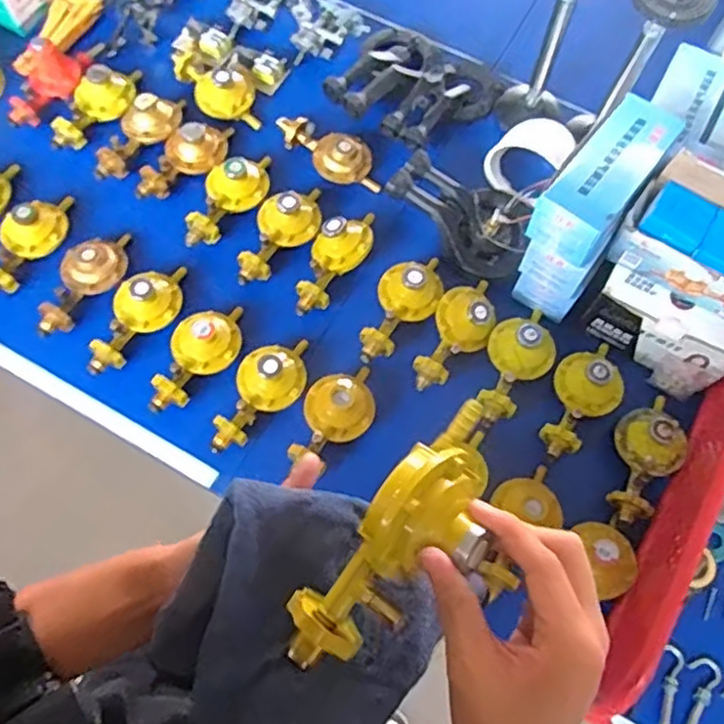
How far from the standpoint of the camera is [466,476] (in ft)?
1.219

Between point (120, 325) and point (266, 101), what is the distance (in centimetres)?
43.5

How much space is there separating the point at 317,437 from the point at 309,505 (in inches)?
15.66

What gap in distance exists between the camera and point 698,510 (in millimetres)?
697

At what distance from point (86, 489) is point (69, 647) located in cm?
166.0

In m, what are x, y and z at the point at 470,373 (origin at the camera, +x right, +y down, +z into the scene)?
(0.139, 0.015, 0.856)

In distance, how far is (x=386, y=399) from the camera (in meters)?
0.857

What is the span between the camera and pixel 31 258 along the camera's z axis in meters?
0.907

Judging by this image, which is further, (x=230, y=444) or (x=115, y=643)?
(x=230, y=444)

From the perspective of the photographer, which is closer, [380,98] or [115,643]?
[115,643]

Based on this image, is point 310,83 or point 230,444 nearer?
point 230,444

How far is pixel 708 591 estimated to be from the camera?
785mm

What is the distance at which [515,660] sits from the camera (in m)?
0.337

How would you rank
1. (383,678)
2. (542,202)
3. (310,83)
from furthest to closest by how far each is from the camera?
1. (310,83)
2. (542,202)
3. (383,678)

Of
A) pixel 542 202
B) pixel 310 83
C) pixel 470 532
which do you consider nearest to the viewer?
pixel 470 532

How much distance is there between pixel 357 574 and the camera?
1.249 ft

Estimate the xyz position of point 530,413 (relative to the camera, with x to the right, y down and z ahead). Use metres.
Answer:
(0.214, 0.066, 0.851)

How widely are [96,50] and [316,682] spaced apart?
102.9 centimetres

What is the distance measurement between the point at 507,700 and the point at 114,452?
1.810 metres

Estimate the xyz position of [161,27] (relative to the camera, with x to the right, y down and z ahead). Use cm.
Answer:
(-32.4, -54.1, 108.4)

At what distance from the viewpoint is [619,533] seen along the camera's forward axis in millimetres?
774

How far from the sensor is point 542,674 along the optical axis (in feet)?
1.073

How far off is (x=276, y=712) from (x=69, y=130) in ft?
2.891
